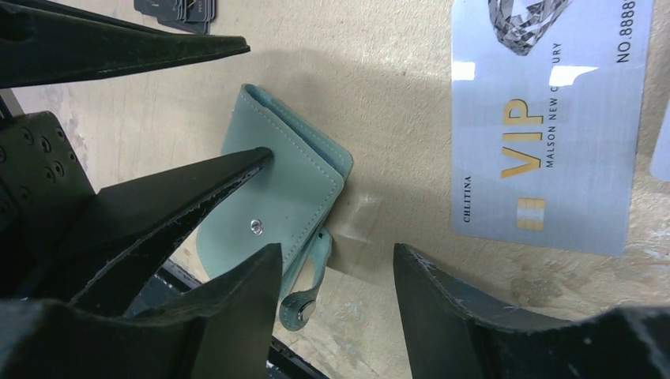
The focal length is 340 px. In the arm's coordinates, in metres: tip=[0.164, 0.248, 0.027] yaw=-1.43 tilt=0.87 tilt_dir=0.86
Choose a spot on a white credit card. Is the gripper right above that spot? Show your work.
White credit card: at (550, 54)
Spot straight below the gripper: (362, 242)
Error right in the image: about 0.069 m
Error up in the image: about 0.077 m
Image right, in the arm's axes = (cos(yaw), sin(yaw)) = (cos(-1.43), sin(-1.43)) = (0.140, -0.990)
Image up, in the arm's axes = (-sin(yaw), cos(yaw)) = (0.990, 0.140)
Move = error right * image right + error up * image up = 0.069 * (0.140, -0.990) + 0.077 * (0.990, 0.140) = (0.086, -0.058) m
Target = tip + move = (0.164, 0.248) + (0.086, -0.058) = (0.250, 0.190) m
Distance to move = sqrt(0.086^2 + (-0.058)^2) = 0.104 m
Lined up (within 0.02 m)? 0.104 >= 0.02, so no
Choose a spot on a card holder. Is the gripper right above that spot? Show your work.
Card holder: at (272, 212)
Spot straight below the gripper: (362, 242)
Error right in the image: about -0.046 m
Error up in the image: about 0.010 m
Image right, in the arm's axes = (cos(yaw), sin(yaw)) = (cos(-1.43), sin(-1.43)) = (0.140, -0.990)
Image up, in the arm's axes = (-sin(yaw), cos(yaw)) = (0.990, 0.140)
Move = error right * image right + error up * image up = -0.046 * (0.140, -0.990) + 0.010 * (0.990, 0.140) = (0.003, 0.047) m
Target = tip + move = (0.164, 0.248) + (0.003, 0.047) = (0.167, 0.295) m
Distance to move = sqrt(0.003^2 + 0.047^2) = 0.047 m
Lined up (within 0.02 m)? 0.047 >= 0.02, so no
